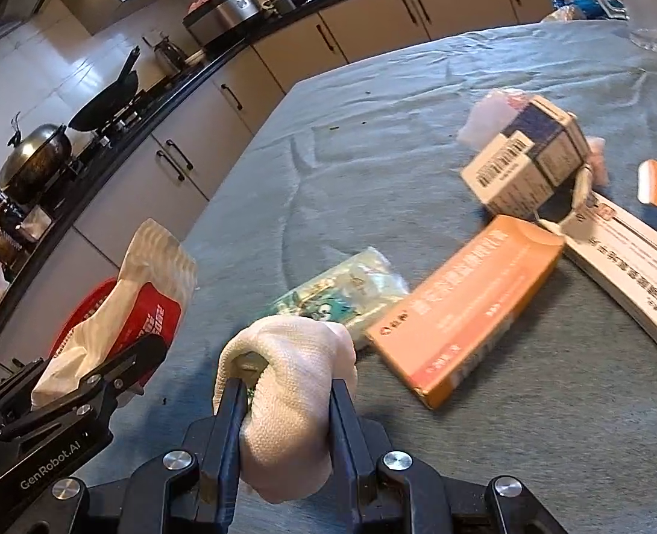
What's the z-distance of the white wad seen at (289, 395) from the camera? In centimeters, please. Roughly 9.4 centimeters from the viewpoint.
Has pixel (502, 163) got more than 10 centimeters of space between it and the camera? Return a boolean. True
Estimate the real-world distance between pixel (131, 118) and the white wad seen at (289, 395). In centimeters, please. 136.5 centimeters or so.
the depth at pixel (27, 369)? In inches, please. Maybe 6.8 inches.
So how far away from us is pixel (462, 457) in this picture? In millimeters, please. About 138 millimeters.
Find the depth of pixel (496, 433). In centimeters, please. Somewhere near 13.8 centimeters.
